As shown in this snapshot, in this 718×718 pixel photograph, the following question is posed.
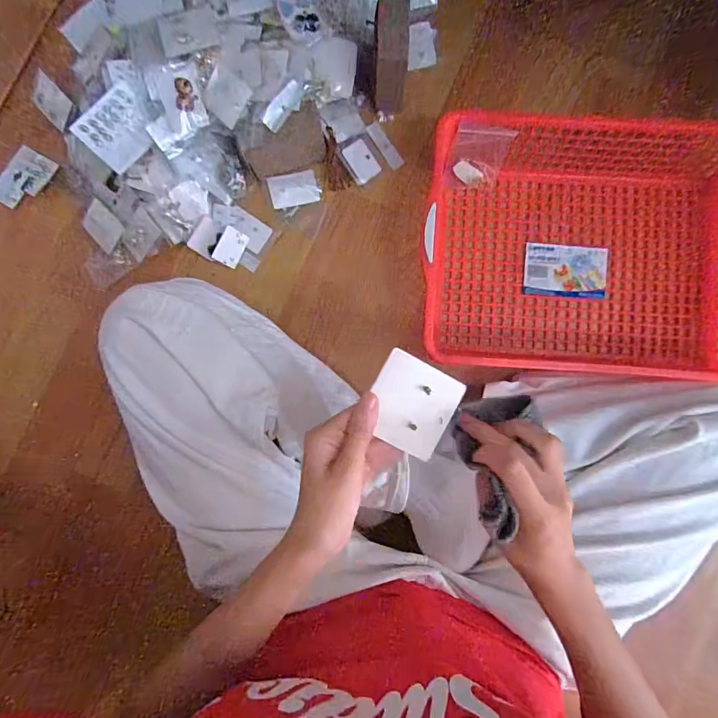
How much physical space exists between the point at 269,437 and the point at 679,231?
0.59 metres

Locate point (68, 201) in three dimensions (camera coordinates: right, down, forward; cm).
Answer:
(-40.0, -21.6, 58.0)

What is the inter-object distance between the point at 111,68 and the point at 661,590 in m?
0.83

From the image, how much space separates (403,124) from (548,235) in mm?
251

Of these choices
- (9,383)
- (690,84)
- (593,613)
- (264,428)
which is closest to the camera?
(593,613)

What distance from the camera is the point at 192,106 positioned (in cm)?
50.5

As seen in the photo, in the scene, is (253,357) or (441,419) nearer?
(441,419)

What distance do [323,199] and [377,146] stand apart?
0.337ft

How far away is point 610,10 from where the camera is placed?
53.9cm

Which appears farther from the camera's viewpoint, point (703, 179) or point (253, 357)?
point (703, 179)

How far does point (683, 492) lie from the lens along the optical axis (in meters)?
0.42

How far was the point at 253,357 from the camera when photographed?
0.41m

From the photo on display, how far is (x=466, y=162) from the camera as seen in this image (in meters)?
0.55

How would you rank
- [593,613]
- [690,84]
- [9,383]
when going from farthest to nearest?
[9,383] > [690,84] > [593,613]

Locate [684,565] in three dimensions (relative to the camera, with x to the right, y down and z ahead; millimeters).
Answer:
(327, 207, 424)

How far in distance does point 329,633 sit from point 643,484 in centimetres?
34.5

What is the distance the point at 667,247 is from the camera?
22.31 inches

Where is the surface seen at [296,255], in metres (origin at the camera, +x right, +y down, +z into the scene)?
(-0.086, -0.142, 0.580)

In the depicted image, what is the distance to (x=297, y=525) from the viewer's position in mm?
319

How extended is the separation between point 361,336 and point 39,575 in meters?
0.55

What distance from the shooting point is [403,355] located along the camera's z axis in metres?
0.33

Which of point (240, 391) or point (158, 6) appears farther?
point (158, 6)

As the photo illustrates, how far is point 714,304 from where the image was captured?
54.3 centimetres
